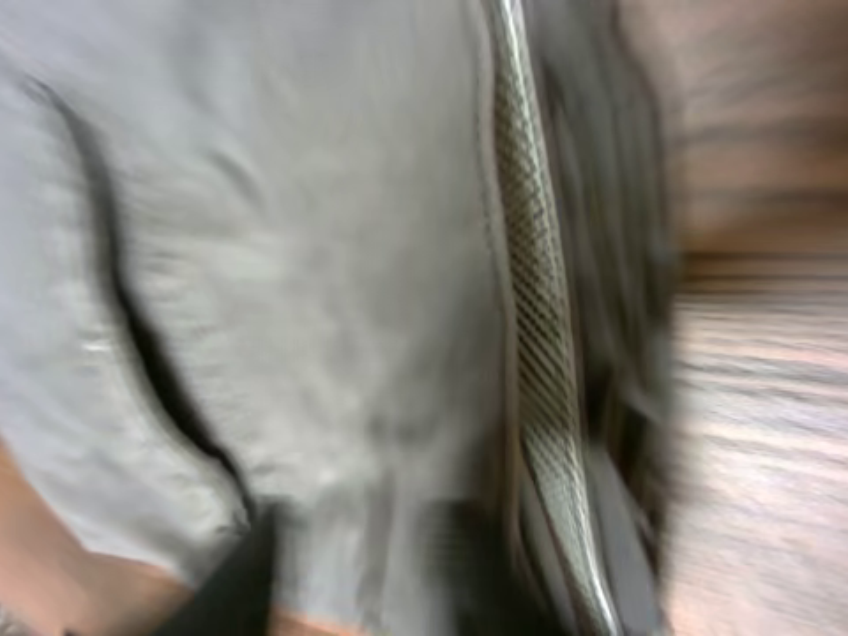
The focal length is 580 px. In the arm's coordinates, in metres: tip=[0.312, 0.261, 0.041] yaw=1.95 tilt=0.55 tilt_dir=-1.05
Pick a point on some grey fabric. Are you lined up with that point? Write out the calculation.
Grey fabric: at (287, 115)
Going straight down, the gripper lands at: (459, 395)
Error right in the picture ≈ -0.042 m
Error up in the picture ≈ 0.056 m
Picture right, in the arm's axes = (cos(yaw), sin(yaw)) = (cos(1.95), sin(1.95)) = (-0.370, 0.929)
Picture up, in the arm's axes = (-sin(yaw), cos(yaw)) = (-0.929, -0.370)
Move = error right × picture right + error up × picture up = -0.042 × (-0.370, 0.929) + 0.056 × (-0.929, -0.370) = (-0.036, -0.060) m
Goal = tip + move = (0.312, 0.261) + (-0.036, -0.060) = (0.276, 0.201) m
Distance to move = √((-0.036)² + (-0.060)²) = 0.070 m
Lined up (within 0.02 m)? 0.070 ≥ 0.02, so no
